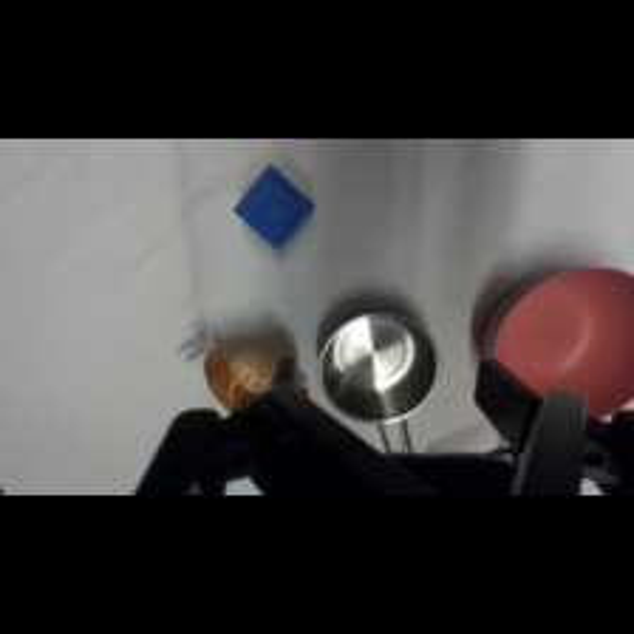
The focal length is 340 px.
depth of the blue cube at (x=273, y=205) Roughly 32.6 cm
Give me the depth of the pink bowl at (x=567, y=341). Roughly 40.2 cm
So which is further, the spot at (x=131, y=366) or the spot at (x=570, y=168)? The spot at (x=131, y=366)
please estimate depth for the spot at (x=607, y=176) Roughly 35.7 cm
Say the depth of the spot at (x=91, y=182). Roughly 36.8 cm
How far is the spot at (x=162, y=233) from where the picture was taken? Roughly 38.2 cm
